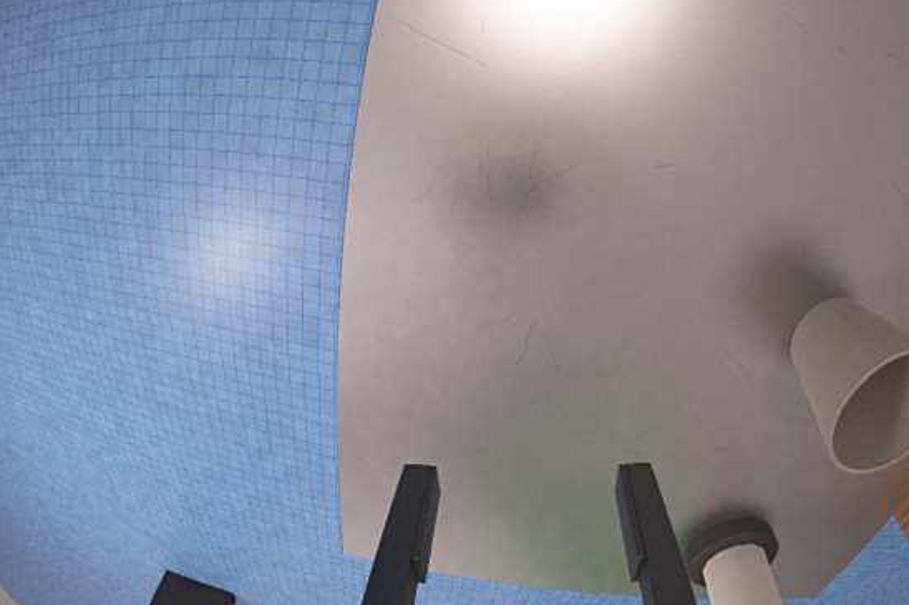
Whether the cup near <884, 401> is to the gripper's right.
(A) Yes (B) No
(A) Yes
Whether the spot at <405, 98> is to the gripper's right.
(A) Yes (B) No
(B) No
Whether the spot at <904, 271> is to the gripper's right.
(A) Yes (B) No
(A) Yes
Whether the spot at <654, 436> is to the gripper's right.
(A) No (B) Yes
(B) Yes
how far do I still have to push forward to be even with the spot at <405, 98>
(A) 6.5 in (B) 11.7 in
(A) 6.5 in
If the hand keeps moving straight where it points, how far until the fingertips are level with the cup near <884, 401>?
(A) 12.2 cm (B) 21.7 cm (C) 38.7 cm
(A) 12.2 cm
